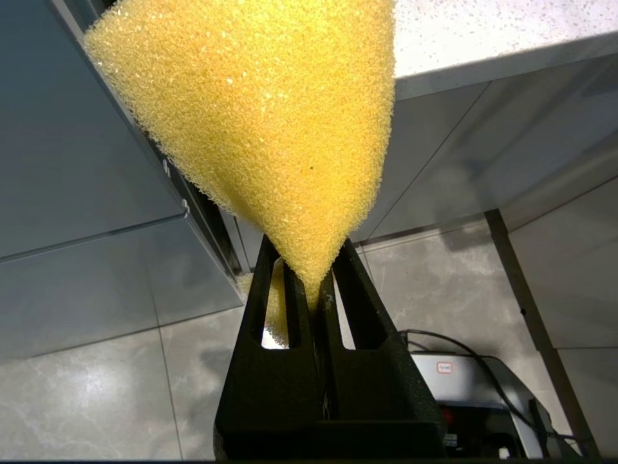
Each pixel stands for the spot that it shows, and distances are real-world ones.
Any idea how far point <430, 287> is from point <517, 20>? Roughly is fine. The distance separating point <430, 287> and point <517, 20> is roughly 32 in.
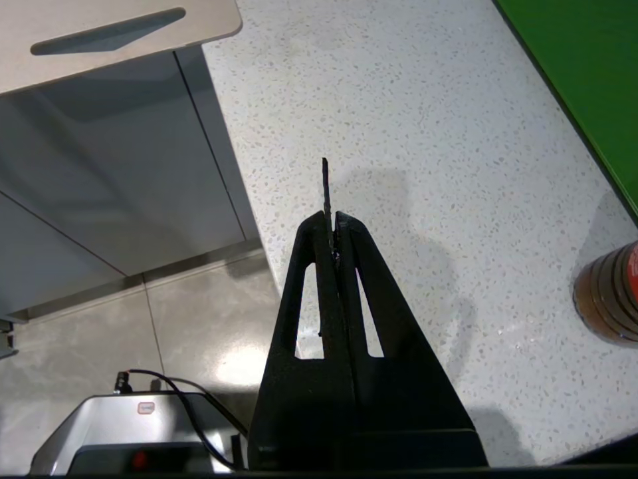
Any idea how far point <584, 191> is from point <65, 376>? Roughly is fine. The distance separating point <584, 191> and point <65, 376> is roughly 45 in.
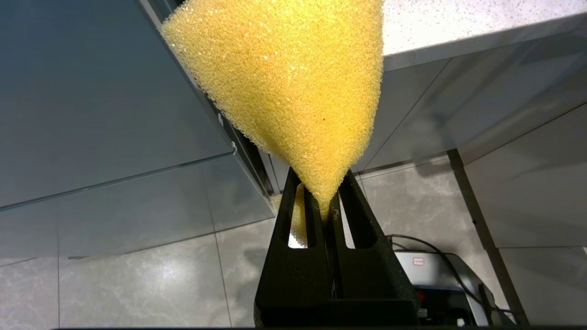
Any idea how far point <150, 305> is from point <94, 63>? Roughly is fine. The distance separating point <150, 305> and point <94, 63> is roughly 42 in.
